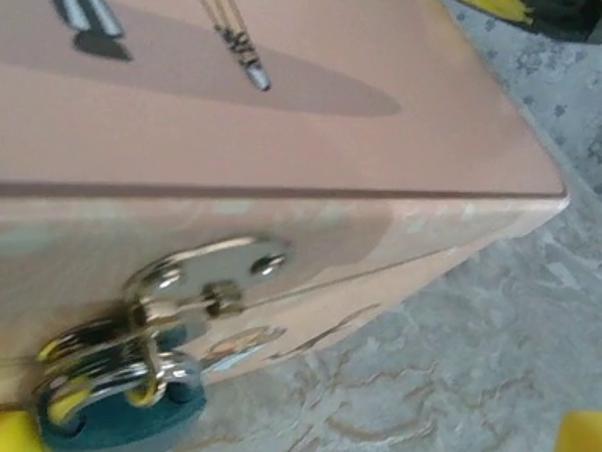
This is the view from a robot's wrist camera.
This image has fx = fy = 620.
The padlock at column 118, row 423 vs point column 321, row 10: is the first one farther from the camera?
No.

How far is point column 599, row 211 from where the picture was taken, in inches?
21.7 in.

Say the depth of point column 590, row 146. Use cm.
62.2 cm.

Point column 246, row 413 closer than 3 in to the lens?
No.

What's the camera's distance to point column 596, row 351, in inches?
13.9 in.

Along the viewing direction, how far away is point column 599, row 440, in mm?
82 mm.

